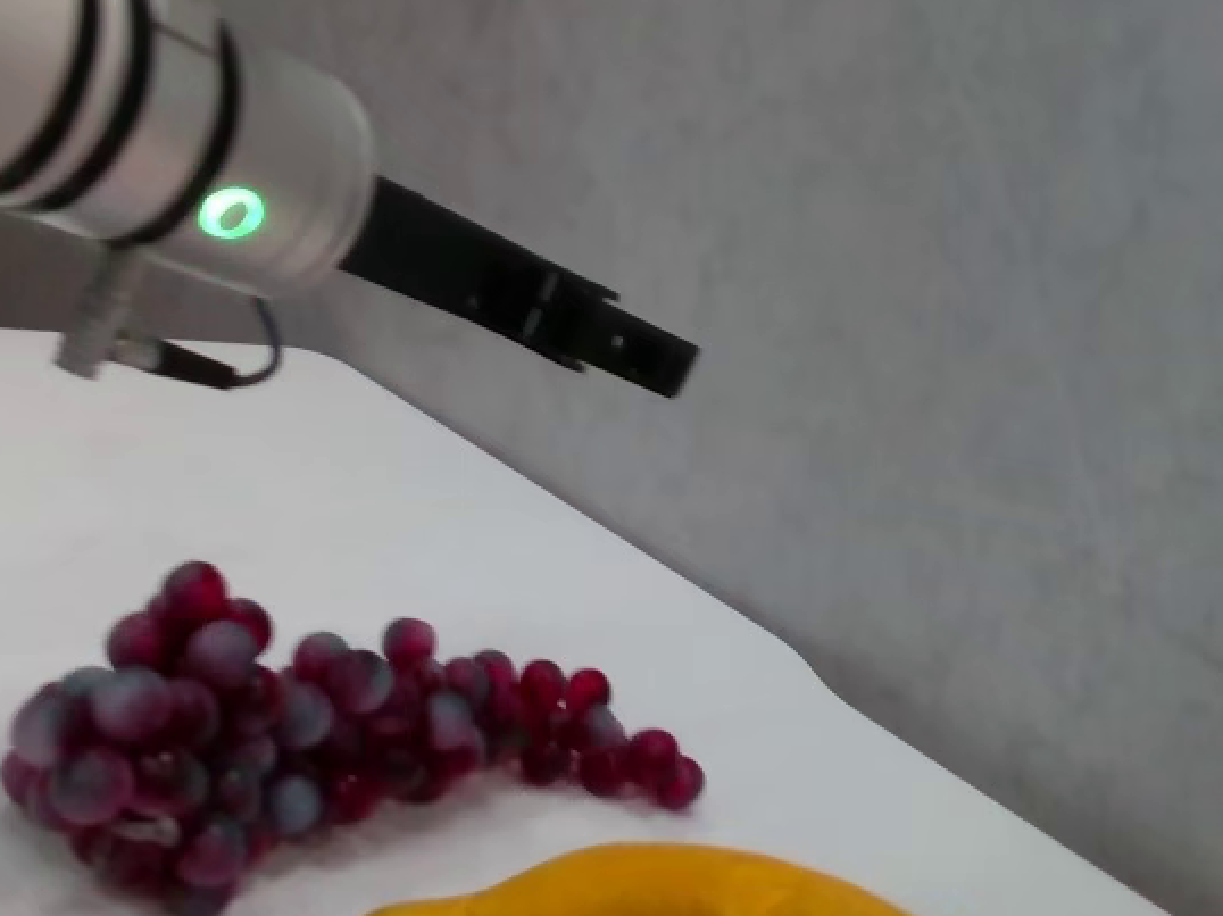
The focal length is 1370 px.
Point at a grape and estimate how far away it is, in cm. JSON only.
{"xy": [132, 703], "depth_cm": 39.2}
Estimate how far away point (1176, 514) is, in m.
0.64
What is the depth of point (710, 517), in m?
0.80
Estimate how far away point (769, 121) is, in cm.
77.7
